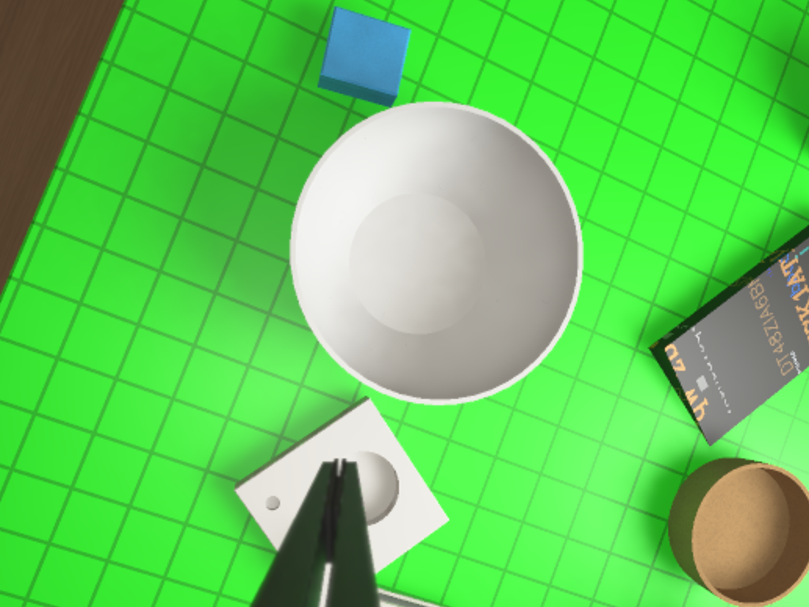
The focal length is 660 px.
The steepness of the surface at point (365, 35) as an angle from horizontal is 0°.
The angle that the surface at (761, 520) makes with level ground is 0°.
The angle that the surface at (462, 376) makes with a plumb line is 29°.
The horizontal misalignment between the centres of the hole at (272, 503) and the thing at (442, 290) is 139 millimetres.
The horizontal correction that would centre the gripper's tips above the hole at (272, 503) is 54 millimetres.
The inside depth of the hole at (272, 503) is 3 millimetres.
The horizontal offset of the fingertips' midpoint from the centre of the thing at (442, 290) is 89 millimetres.
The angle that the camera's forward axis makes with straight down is 12°.
